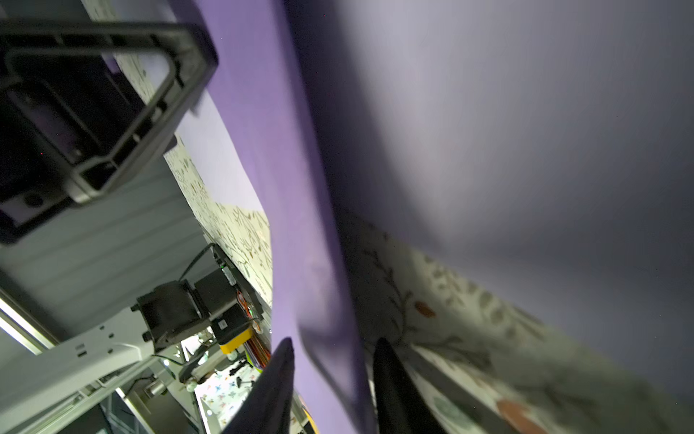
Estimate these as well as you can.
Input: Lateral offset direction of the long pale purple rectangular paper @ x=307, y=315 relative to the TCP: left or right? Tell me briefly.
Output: Confirmed: left.
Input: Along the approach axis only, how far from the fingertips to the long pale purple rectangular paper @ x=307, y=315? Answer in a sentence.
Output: That'd be 0.9 cm.
